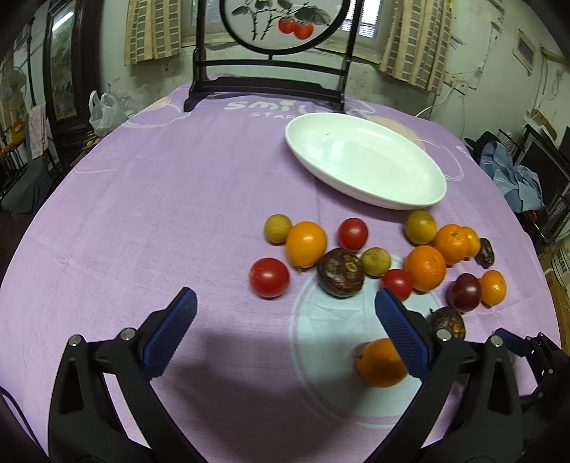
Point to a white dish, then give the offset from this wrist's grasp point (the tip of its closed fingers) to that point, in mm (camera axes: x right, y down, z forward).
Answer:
[363, 164], offset (117, -127, 173)

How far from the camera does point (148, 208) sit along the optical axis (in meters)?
0.204

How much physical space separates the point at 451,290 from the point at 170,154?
381 millimetres

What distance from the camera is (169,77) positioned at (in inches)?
34.31

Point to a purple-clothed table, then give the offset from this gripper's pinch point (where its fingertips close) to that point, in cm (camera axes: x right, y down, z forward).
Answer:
[160,213], offset (-13.0, -4.8, 7.2)

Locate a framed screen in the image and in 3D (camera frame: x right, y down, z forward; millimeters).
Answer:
(270, 46), at (-31, -391, 359)

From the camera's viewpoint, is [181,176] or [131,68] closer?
[181,176]

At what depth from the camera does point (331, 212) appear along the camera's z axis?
0.763 ft

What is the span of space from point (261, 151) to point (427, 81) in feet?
3.219

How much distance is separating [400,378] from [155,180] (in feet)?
1.018

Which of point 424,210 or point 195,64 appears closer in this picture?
point 424,210

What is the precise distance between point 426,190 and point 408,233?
4.63 inches

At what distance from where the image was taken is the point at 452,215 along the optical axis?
26.2cm

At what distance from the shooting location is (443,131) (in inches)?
19.67

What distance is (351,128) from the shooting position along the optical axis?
37.1 centimetres

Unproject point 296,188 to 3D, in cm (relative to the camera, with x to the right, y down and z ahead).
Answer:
(1.4, -4.4, 25.1)

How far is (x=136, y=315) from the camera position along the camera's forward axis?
13.5cm

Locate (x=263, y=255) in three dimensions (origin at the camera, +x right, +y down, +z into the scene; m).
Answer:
(-0.019, 0.025, 0.189)

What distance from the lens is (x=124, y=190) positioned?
0.708 feet

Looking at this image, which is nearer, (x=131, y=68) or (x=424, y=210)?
(x=424, y=210)
